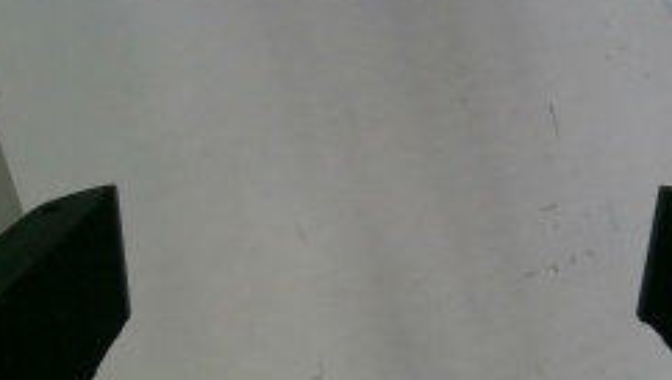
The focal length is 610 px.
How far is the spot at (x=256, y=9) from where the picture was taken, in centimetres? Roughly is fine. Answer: approximately 26cm
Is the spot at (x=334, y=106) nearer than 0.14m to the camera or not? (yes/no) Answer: no
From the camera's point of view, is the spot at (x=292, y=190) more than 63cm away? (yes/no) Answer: no
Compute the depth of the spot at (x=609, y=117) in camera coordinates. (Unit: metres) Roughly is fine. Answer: approximately 0.27m
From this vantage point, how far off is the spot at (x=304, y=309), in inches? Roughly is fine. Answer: approximately 11in
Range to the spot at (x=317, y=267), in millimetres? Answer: approximately 270mm
